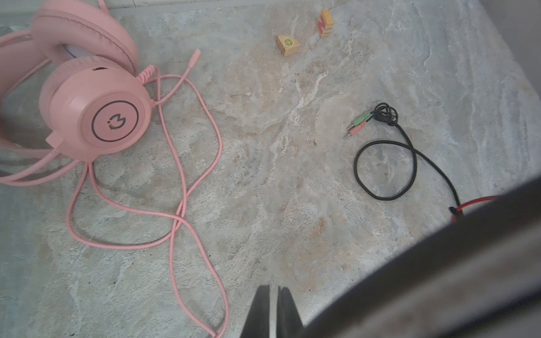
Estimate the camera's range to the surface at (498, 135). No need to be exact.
Estimated at 41 cm.
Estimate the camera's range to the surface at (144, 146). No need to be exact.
Estimated at 30 cm.
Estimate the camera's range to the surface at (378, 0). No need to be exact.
Estimated at 46 cm.
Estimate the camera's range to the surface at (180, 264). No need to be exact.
Estimated at 27 cm.
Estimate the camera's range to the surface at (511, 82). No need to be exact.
Estimated at 45 cm.
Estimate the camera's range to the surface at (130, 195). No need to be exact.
Estimated at 28 cm.
